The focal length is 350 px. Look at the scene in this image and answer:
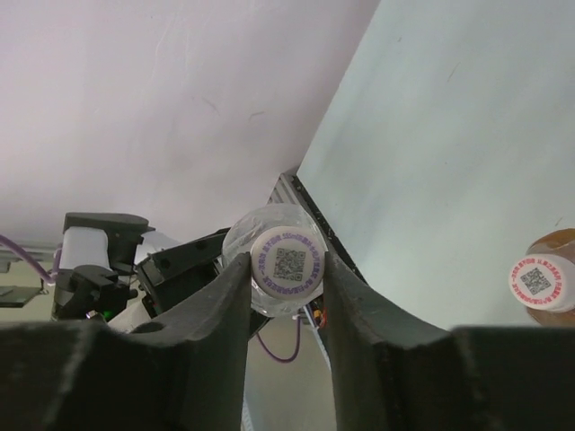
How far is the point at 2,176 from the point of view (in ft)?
2.131

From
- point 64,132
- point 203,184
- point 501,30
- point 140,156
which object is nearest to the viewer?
point 501,30

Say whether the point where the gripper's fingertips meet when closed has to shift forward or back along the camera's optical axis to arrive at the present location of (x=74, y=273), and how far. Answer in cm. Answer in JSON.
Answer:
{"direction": "forward", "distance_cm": 19.2}

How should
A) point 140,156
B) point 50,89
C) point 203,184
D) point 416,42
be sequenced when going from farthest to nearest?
point 203,184, point 140,156, point 50,89, point 416,42

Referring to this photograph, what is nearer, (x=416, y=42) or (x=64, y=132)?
(x=416, y=42)

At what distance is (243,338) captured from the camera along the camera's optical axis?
0.116 meters

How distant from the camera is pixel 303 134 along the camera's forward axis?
799mm

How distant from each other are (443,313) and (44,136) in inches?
28.29

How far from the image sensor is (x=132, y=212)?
0.785 metres

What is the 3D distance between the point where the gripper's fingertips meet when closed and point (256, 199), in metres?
0.732

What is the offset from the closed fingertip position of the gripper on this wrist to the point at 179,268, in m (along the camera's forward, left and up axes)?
(0.112, 0.082, -0.021)

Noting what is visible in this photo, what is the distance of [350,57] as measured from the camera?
0.721 meters

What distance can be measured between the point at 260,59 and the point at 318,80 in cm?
13.1

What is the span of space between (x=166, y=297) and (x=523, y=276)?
23.0 cm

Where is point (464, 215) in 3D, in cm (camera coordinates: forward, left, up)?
(42.6, -21.1, 0.2)

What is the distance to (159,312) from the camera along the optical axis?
25.5 centimetres

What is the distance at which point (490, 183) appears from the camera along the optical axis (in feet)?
1.321

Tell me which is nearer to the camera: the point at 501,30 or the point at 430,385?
the point at 430,385

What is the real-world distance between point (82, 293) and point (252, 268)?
0.882 feet

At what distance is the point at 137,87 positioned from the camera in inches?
24.84

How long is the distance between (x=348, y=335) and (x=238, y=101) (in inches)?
26.88

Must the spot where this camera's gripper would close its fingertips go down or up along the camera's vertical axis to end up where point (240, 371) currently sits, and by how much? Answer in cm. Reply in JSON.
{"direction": "down", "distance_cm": 3.1}

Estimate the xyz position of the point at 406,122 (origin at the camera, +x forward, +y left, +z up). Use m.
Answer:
(0.527, -0.173, 0.144)

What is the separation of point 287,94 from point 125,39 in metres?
0.309

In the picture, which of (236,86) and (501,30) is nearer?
(501,30)

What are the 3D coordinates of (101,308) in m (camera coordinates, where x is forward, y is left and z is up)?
(0.331, 0.180, -0.086)

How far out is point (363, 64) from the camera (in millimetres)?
634
